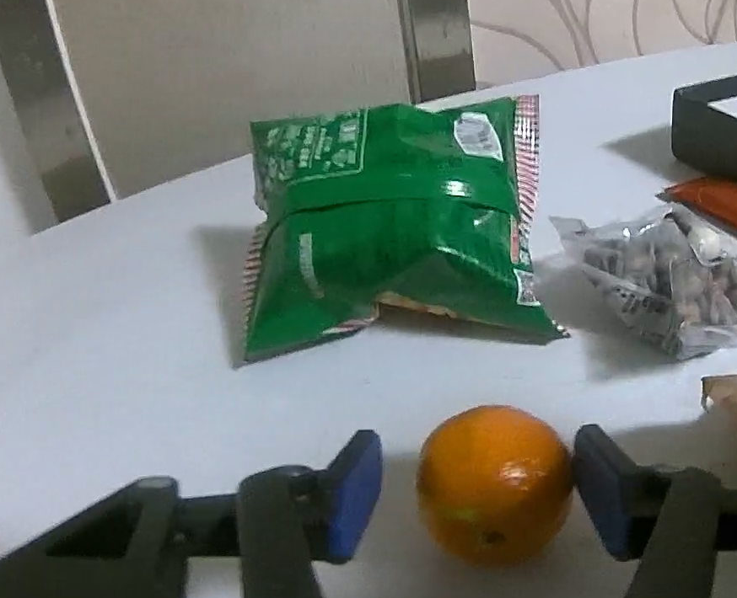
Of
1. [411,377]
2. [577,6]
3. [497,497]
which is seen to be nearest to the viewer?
[497,497]

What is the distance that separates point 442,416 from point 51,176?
41.1 centimetres

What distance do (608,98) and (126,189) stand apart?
39.5 cm

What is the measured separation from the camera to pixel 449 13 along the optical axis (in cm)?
48.8

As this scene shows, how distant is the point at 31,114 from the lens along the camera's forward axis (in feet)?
1.428

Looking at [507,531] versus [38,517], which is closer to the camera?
[507,531]

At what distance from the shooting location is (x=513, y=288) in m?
0.220

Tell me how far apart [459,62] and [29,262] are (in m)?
0.381

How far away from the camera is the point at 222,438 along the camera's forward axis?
0.740ft

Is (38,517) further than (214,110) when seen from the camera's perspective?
No

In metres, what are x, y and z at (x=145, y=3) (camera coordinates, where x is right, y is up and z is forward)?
(-0.180, 0.224, 0.427)

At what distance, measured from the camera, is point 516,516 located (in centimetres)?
12.9

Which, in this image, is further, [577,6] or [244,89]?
[577,6]

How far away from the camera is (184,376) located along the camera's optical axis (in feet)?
0.846

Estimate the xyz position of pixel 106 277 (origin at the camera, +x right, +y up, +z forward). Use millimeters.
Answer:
(-151, 12, 338)

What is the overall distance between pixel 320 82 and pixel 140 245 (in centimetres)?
22.8

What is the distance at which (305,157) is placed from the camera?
237 mm

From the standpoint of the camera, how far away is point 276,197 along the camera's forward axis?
0.789ft

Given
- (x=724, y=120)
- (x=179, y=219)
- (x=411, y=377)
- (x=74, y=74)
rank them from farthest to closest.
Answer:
(x=74, y=74)
(x=179, y=219)
(x=724, y=120)
(x=411, y=377)

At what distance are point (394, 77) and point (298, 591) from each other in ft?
1.647

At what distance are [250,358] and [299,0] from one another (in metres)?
0.336

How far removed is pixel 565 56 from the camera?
60.4 cm

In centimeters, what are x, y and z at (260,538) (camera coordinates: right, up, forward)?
(-1.7, -3.5, 8.7)
